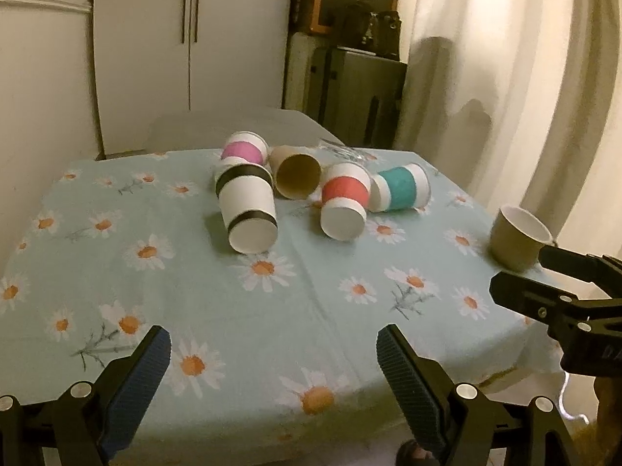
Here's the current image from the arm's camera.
Wider than 10 cm? I mean the black-banded cup at column 246, row 208. (Y/N) N
What's the depth to the beige mug at column 517, row 240, in centimetres? In this image, the depth of the beige mug at column 517, row 240 is roughly 31.9 cm.
Next: the brown cup at column 297, row 174 or the black-banded cup at column 246, row 208, which is closer to the camera? Weighing the brown cup at column 297, row 174 against the black-banded cup at column 246, row 208 for camera distance, the nearer is the black-banded cup.
what is distance of the red cup at column 344, row 202 to the camera
(Unit: centimetres) The depth of the red cup at column 344, row 202 is 34.2 cm.
Tell me the distance from the viewpoint to the teal cup at column 401, row 186. (Unit: centimetres) The camera is separated from the teal cup at column 401, row 186 by 39.9 cm.
Work out which of the table at column 323, row 324 and the pink cup at column 245, row 151 is closer to the camera. Of the table at column 323, row 324 and the pink cup at column 245, row 151, the lower depth value goes to the table.
